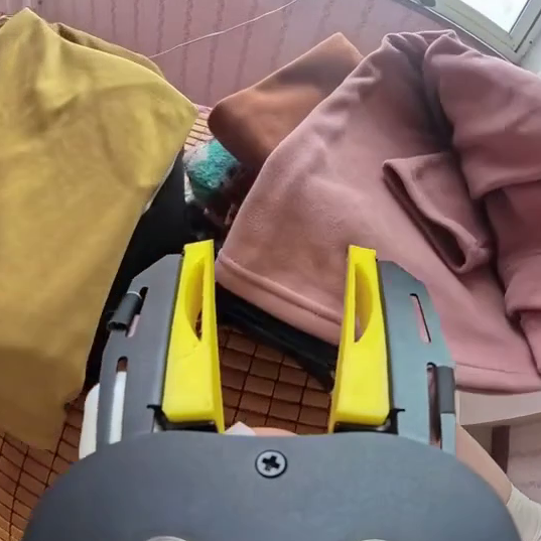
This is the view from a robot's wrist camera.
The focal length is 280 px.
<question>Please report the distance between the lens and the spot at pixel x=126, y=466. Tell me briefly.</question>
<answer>0.05 m.</answer>
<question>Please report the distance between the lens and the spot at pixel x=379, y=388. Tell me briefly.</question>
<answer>0.07 m.</answer>
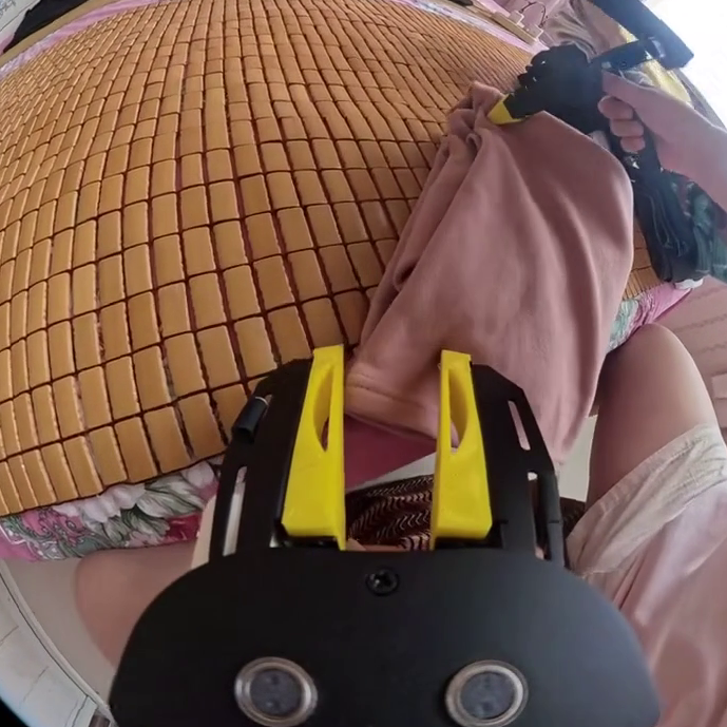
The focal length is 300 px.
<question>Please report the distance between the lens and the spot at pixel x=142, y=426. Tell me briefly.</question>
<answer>0.18 m.</answer>
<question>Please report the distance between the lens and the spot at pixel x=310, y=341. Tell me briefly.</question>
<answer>0.22 m.</answer>
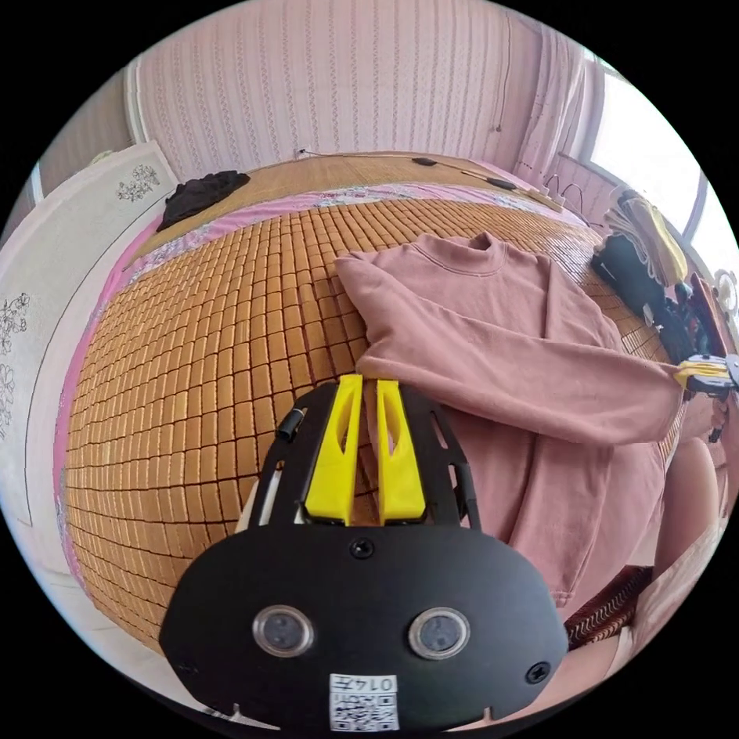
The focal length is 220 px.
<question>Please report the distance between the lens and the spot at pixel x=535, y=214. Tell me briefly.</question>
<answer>0.62 m.</answer>
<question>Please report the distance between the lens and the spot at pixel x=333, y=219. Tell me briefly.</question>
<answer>0.46 m.</answer>
